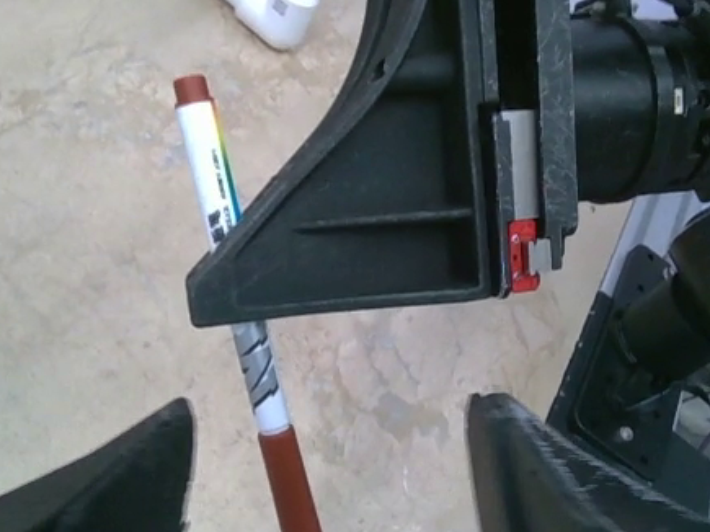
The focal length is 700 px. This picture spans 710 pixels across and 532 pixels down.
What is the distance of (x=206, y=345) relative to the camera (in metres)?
0.375

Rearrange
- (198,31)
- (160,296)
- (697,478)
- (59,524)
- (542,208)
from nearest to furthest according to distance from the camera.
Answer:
1. (59,524)
2. (542,208)
3. (160,296)
4. (697,478)
5. (198,31)

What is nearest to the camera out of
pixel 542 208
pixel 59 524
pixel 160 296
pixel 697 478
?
pixel 59 524

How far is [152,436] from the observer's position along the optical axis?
0.115 metres

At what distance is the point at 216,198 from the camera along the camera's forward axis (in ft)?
0.619

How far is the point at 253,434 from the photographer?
358 mm

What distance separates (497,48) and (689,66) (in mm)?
60

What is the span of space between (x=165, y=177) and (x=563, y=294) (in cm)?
28.9

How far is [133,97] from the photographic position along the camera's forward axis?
44.9cm

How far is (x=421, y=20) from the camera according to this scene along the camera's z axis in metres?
0.185

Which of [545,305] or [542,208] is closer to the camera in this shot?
[542,208]

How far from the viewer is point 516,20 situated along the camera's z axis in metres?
0.189

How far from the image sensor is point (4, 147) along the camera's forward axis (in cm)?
39.3

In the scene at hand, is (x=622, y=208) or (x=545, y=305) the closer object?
(x=545, y=305)

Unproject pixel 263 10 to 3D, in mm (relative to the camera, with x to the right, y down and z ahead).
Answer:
(-64, -180, 504)

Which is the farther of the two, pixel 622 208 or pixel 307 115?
pixel 622 208

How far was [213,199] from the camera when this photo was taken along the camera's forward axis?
0.619 feet

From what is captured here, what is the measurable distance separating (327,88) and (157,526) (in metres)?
0.444

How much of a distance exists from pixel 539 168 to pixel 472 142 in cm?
1.9

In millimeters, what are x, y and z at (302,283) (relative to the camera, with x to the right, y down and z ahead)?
(-14, 5, 191)

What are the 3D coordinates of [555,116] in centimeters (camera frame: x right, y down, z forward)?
(5.2, -3.9, 18.1)

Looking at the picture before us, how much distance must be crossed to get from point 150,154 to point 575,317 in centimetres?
30.9

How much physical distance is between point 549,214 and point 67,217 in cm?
28.8
